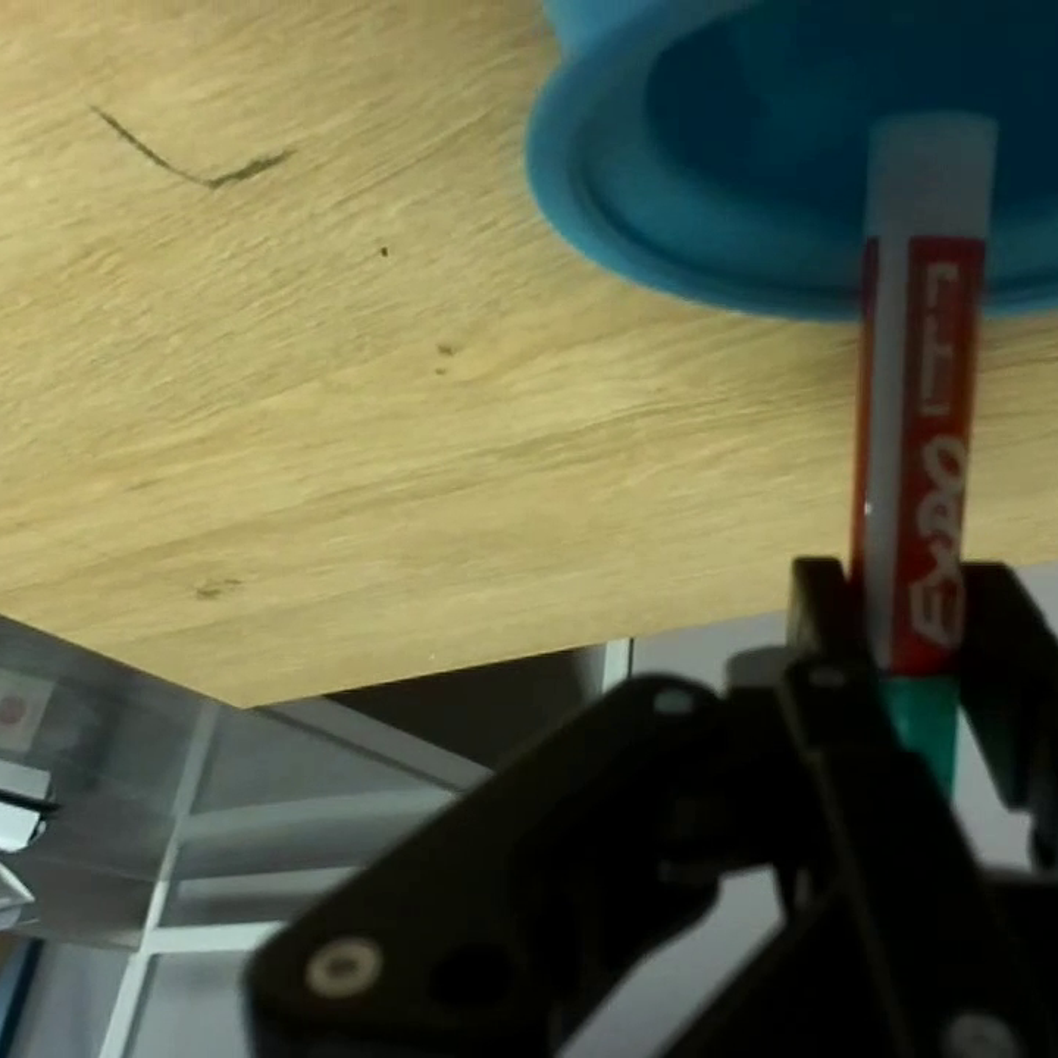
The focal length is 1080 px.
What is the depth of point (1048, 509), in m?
0.339
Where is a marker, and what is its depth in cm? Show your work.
Position in the image: (913, 425)
Edges: (859, 450), (967, 455)
Size in the image = √((967 - 859)² + (455 - 450)²) = 108 px
Physical size ≈ 1.5 cm
Depth = focal length · physical size / size in the image = 1080 · 1.5 / 108 = 15.0 cm
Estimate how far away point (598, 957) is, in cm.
10.8
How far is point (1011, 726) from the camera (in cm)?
14.1
